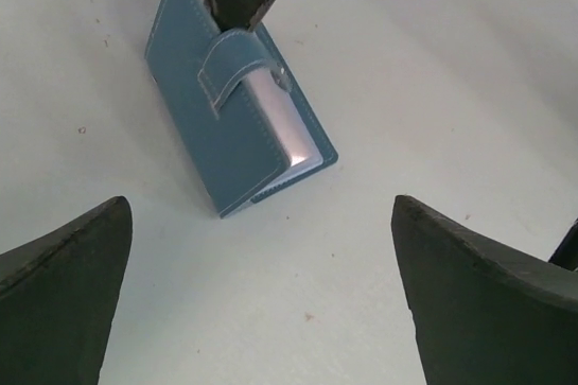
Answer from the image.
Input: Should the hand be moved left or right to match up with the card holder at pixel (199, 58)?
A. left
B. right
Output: A. left
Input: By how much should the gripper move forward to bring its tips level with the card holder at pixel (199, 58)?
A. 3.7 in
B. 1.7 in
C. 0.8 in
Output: A. 3.7 in
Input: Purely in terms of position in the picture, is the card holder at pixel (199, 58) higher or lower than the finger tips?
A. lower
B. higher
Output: B. higher
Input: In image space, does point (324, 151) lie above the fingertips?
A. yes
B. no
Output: A. yes
